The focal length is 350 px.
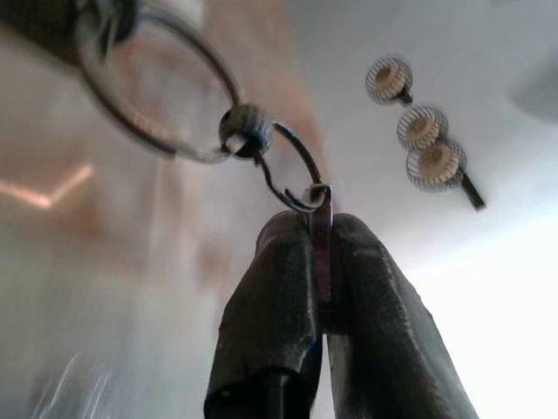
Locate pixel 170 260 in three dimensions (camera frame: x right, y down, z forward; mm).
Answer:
(-50, 26, 164)

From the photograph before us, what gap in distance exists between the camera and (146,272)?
0.151 meters

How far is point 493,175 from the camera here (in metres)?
0.838

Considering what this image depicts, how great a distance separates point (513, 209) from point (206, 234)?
2.868ft

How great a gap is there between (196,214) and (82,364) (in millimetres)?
94

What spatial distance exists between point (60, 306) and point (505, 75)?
1005mm

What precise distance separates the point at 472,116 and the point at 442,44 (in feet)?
0.625

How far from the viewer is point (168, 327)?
14.7 cm

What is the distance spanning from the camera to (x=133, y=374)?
127 millimetres

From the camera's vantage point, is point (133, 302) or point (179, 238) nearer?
point (133, 302)

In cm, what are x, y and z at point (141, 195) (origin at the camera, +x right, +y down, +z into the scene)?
(-6.5, -0.4, 16.7)

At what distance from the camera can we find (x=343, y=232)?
0.262 ft

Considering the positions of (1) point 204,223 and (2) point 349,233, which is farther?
(1) point 204,223

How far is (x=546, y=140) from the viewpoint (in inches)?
32.32

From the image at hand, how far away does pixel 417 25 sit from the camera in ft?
2.767

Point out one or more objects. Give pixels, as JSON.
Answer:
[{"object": "ring", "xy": [165, 96]}]

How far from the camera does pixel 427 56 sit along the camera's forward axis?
0.846 metres

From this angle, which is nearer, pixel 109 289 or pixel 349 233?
pixel 349 233
